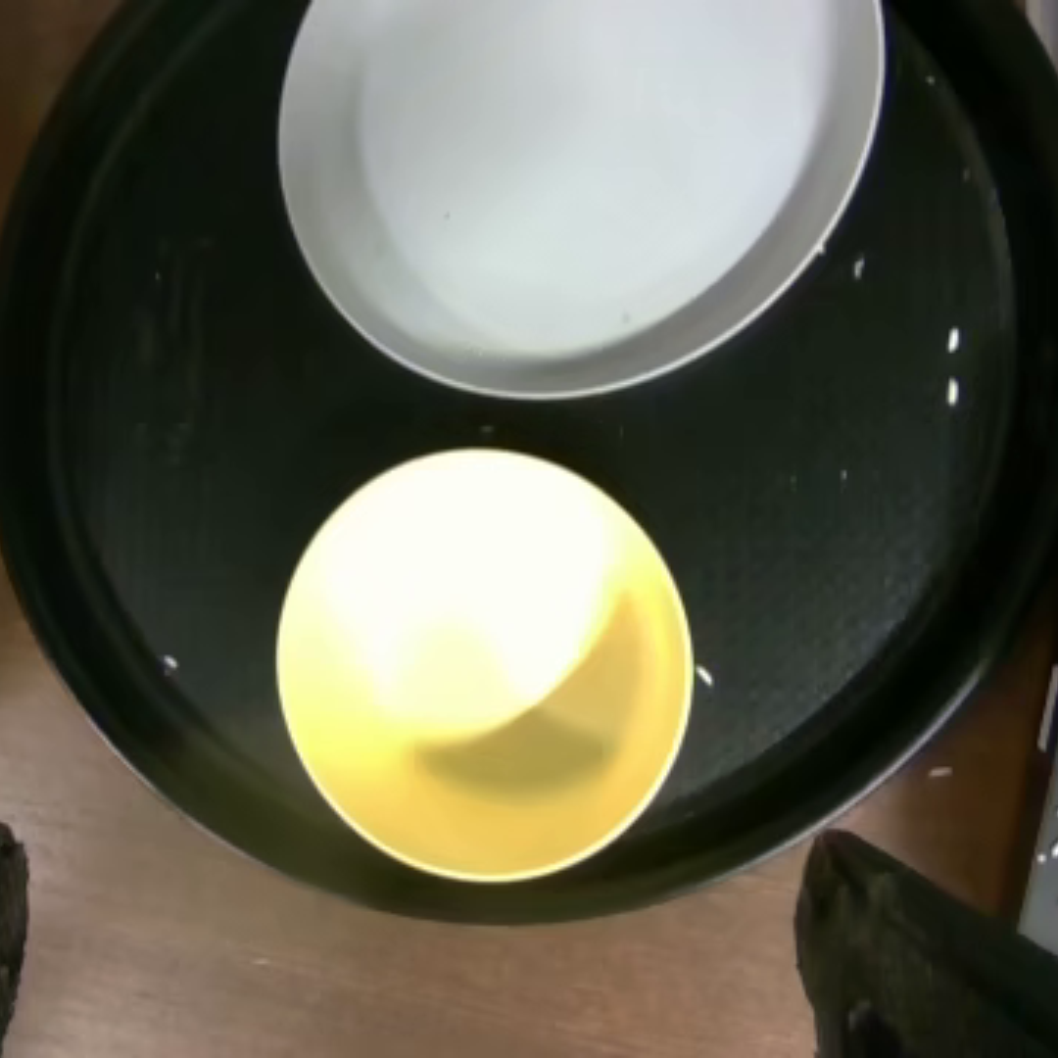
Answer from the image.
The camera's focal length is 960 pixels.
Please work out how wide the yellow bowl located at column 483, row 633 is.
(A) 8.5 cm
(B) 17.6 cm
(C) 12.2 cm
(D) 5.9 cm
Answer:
(C)
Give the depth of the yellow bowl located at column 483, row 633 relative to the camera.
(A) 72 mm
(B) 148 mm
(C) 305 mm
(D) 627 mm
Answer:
(C)
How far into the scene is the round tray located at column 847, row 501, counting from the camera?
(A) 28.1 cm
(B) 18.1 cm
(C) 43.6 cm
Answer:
(A)
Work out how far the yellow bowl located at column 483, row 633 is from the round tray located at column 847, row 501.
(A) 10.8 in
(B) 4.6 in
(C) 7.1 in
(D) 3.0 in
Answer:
(B)
